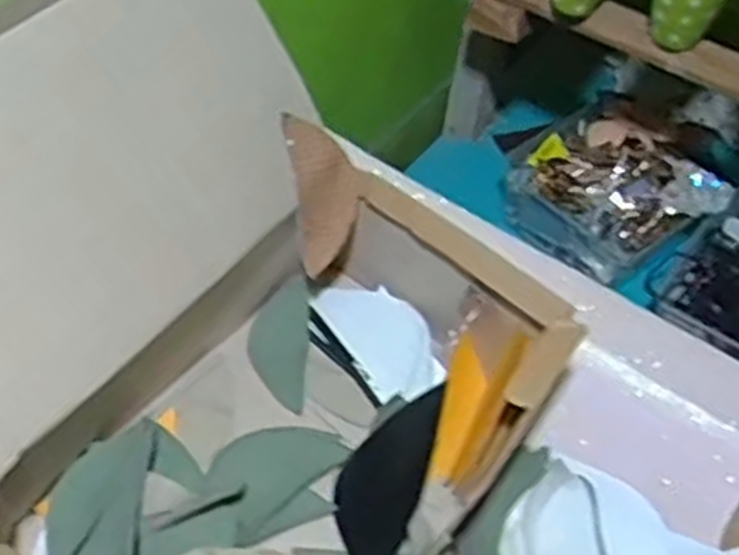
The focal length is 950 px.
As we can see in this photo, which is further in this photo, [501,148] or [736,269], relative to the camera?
[501,148]

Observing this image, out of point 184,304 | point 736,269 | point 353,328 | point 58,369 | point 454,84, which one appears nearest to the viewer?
point 58,369

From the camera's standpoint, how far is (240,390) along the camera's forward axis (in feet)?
2.17

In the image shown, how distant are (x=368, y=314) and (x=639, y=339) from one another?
0.20 meters

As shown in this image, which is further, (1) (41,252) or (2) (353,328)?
(2) (353,328)

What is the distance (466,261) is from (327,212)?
3.87 inches

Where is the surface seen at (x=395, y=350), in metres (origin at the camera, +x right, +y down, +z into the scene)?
(0.016, 0.051, 0.677)

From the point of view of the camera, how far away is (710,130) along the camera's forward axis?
3.498 feet

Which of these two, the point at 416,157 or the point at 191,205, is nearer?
the point at 191,205

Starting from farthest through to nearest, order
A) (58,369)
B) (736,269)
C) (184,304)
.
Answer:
(736,269) → (184,304) → (58,369)

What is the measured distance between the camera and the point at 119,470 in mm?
585

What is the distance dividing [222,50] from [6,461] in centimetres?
27.9

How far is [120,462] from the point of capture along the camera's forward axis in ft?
1.93

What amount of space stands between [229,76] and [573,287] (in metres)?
0.30

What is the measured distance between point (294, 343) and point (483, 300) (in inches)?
5.51

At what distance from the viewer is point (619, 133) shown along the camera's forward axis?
0.95m

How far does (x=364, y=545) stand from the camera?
0.59 meters

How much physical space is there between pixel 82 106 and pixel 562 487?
0.38 metres

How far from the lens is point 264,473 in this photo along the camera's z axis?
2.034 feet

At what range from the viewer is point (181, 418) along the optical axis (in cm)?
63.0

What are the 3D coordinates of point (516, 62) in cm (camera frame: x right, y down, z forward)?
(16.6, -24.7, 109.9)

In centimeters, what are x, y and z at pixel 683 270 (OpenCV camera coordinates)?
(27.0, -0.7, 85.6)
